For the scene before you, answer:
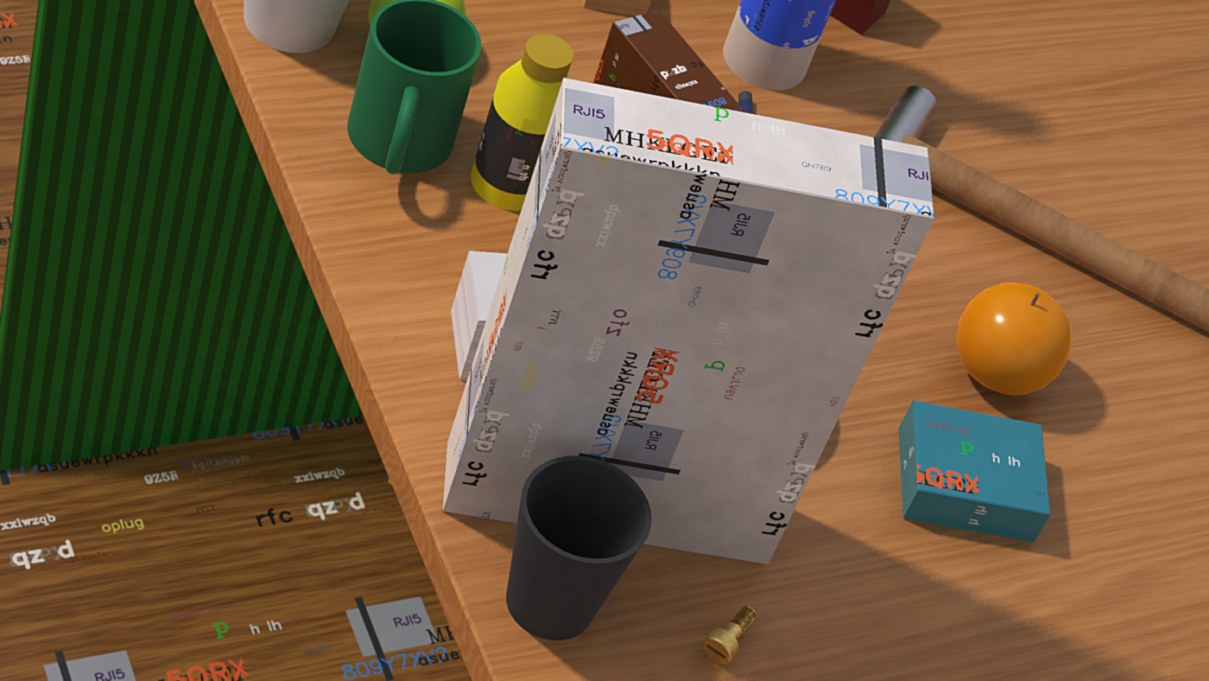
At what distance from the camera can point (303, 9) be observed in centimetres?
175.5

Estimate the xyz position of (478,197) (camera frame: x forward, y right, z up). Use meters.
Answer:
(1.745, -0.080, 0.091)

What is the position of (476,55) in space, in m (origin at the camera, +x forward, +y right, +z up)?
(1.703, -0.080, 0.177)

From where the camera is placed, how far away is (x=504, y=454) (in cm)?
153.2

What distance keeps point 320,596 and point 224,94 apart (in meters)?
0.54

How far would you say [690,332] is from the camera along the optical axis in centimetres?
145.4

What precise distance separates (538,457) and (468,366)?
11.9 centimetres

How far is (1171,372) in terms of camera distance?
179.4 cm

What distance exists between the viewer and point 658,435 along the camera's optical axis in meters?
1.52

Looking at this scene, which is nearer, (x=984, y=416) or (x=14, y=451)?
(x=984, y=416)

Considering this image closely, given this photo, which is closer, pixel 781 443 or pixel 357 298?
pixel 781 443

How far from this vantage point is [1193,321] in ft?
5.97

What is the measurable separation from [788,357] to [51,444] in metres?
1.30

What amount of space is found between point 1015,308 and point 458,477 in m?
0.39

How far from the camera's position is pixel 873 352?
68.52 inches

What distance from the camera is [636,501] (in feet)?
4.93

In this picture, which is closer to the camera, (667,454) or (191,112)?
(667,454)
